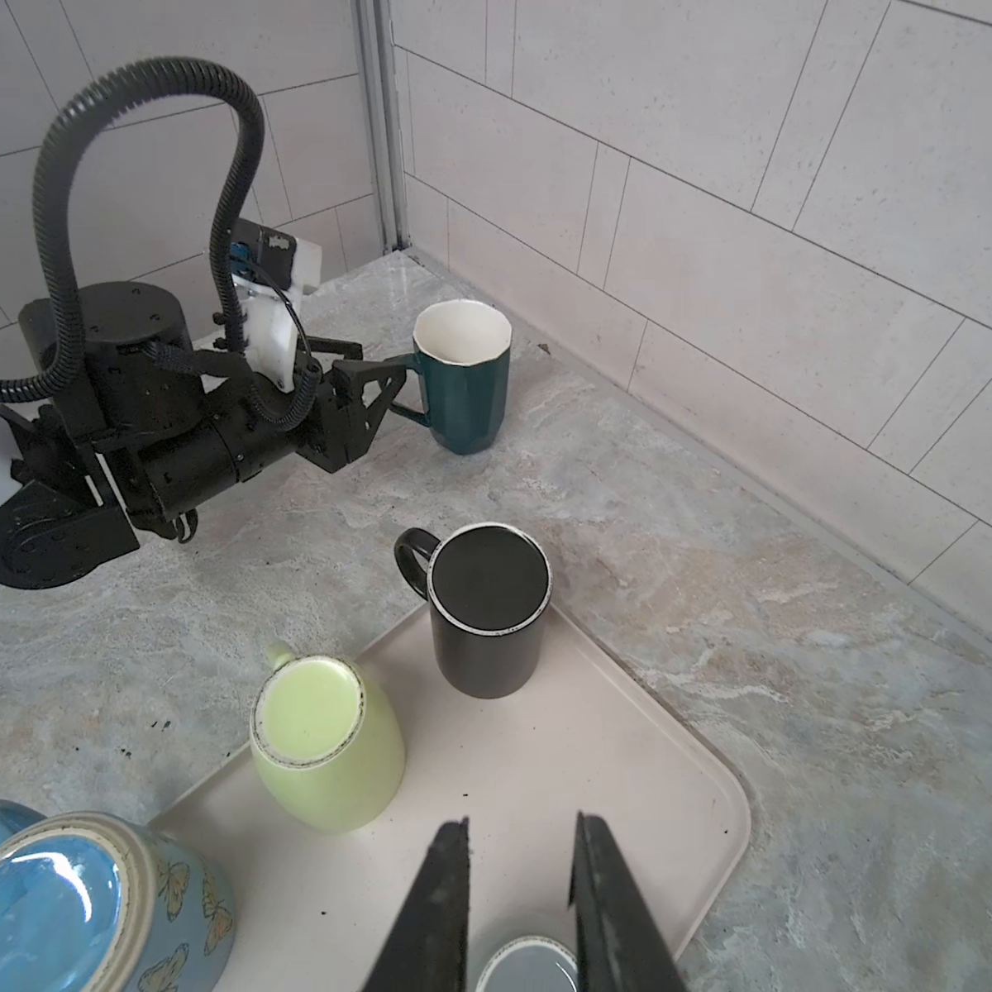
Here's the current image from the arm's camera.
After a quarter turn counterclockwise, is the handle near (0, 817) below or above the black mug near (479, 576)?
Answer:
below
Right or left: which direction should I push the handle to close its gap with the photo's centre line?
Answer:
right
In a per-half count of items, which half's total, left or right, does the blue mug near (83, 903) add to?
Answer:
left
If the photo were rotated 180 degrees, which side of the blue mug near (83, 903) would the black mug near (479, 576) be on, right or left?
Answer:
left
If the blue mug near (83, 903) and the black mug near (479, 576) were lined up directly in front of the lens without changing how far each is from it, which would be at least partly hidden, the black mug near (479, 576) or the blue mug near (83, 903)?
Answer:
the black mug
